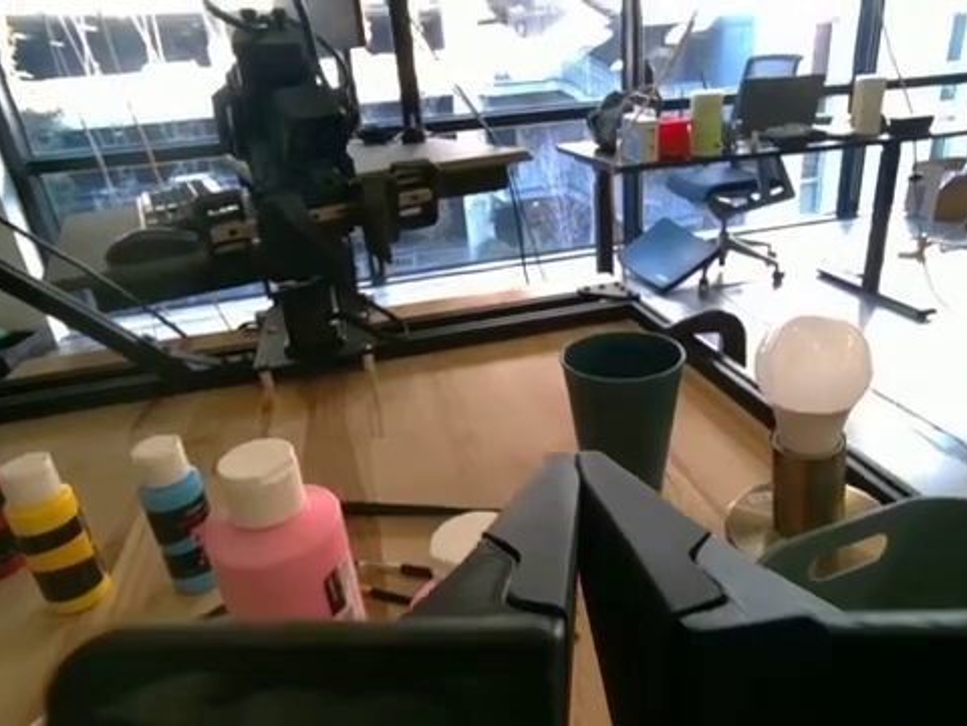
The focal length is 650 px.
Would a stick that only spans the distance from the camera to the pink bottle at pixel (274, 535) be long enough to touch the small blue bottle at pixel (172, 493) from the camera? No
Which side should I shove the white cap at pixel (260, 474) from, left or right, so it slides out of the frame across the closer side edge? Right
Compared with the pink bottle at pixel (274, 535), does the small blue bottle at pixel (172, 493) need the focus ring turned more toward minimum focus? No
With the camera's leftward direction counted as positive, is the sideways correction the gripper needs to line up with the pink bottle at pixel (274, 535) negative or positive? Positive
